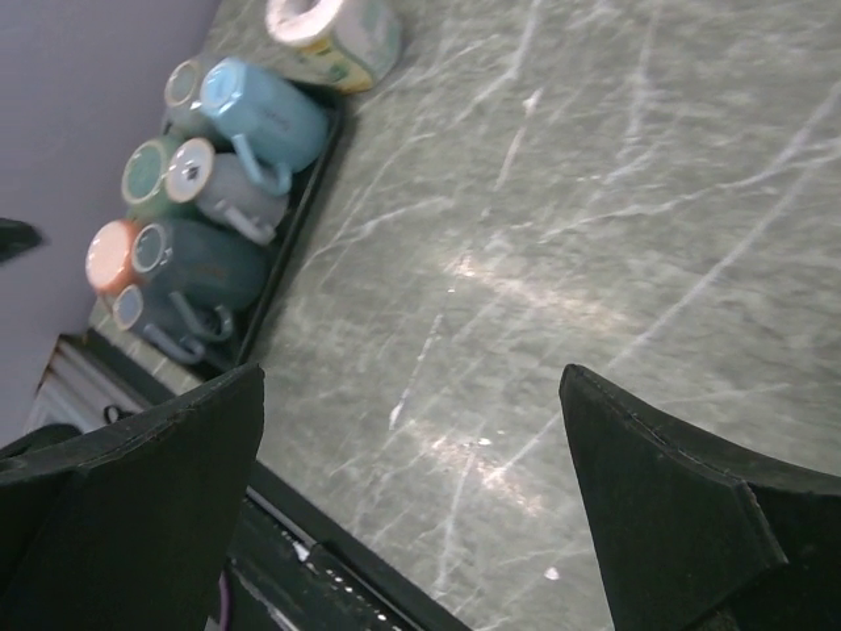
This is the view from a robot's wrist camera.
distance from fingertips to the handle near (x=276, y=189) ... 44.8 centimetres
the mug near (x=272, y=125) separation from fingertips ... 43.2 centimetres
